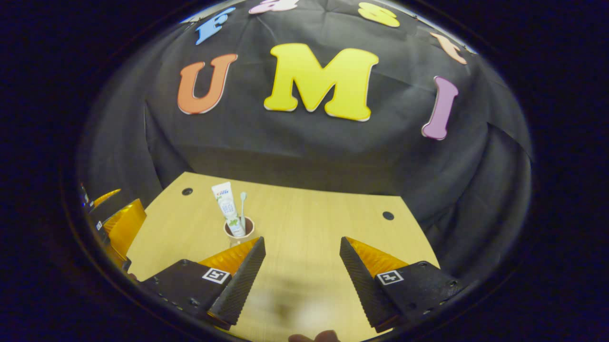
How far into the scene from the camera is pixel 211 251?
0.339 metres

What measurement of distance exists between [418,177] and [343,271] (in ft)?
1.564

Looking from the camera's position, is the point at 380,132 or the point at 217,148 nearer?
the point at 380,132

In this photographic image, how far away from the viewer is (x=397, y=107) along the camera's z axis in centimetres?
34.6

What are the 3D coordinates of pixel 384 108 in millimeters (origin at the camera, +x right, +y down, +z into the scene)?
(233, -252, 354)

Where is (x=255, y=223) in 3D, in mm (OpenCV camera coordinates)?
(-144, 132, 458)

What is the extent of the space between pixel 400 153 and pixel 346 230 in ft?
1.108

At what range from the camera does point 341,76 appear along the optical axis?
320 mm

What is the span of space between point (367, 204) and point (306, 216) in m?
0.264

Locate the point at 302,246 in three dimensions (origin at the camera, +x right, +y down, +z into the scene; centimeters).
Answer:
(0.1, 18.8, 40.1)

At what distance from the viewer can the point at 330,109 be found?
1.255ft

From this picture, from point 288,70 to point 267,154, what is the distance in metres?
0.307

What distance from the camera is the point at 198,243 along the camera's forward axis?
34.6 cm

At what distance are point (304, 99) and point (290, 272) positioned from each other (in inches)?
20.08

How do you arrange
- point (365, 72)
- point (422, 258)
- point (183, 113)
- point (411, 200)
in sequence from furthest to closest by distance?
point (411, 200) > point (183, 113) > point (422, 258) > point (365, 72)

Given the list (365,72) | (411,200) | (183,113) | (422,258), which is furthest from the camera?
(411,200)

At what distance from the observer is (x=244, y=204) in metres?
0.527

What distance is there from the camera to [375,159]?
0.464 meters

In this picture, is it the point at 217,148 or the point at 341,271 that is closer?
the point at 341,271

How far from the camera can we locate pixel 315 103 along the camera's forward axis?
37.7 cm

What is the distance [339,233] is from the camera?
448mm

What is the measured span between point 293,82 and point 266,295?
0.612 meters
